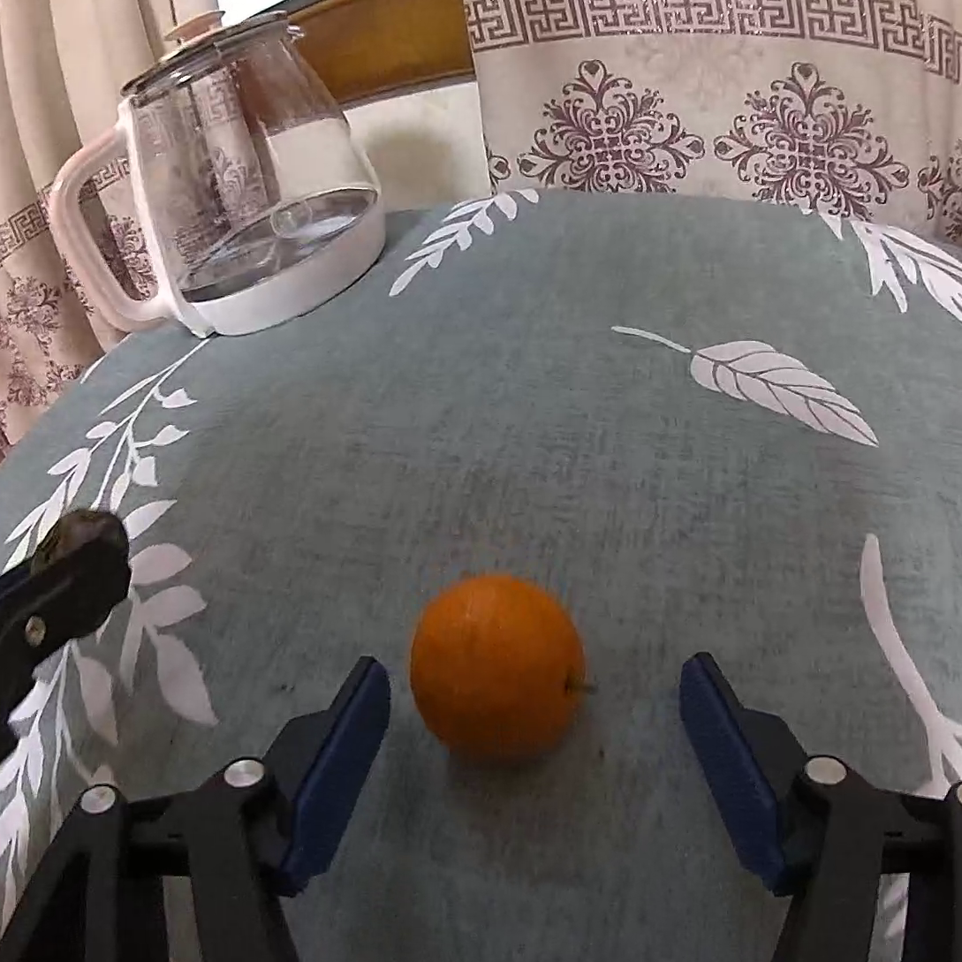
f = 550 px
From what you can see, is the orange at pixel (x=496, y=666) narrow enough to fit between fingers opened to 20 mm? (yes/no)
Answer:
no
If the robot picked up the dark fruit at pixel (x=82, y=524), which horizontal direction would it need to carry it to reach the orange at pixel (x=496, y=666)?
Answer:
right
